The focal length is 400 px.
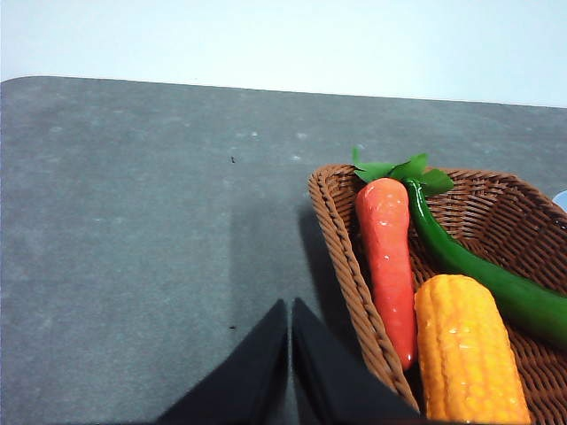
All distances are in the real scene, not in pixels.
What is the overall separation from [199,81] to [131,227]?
429 mm

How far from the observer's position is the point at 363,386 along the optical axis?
7.7 cm

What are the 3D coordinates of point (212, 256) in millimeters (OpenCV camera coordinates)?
(-68, 36, 329)

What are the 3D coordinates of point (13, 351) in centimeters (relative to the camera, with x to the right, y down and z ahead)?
(-16.6, 8.3, 23.8)

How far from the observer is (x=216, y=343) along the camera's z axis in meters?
0.259

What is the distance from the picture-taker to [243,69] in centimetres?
70.0

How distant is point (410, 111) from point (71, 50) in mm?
569

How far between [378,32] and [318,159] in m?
0.331

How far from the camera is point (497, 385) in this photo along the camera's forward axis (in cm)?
18.1

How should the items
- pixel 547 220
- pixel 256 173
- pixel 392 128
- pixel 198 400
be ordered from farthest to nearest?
pixel 392 128 → pixel 256 173 → pixel 547 220 → pixel 198 400

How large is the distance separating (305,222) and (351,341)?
0.460 feet

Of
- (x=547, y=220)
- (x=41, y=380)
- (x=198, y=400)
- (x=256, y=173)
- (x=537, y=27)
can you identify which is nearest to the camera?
(x=198, y=400)

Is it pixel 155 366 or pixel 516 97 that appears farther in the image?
pixel 516 97

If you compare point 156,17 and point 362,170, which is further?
point 156,17

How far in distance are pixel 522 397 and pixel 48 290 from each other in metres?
0.292

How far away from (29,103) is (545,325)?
2.116 feet

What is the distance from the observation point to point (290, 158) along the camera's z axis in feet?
1.633

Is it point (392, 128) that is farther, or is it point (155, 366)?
point (392, 128)

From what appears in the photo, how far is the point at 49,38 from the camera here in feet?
2.064

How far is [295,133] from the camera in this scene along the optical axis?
22.50 inches

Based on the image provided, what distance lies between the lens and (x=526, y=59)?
0.764m

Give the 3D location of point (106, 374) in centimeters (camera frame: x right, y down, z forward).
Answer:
(-10.8, 9.3, 23.3)

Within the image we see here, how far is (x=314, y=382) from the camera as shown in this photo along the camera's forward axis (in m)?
0.080
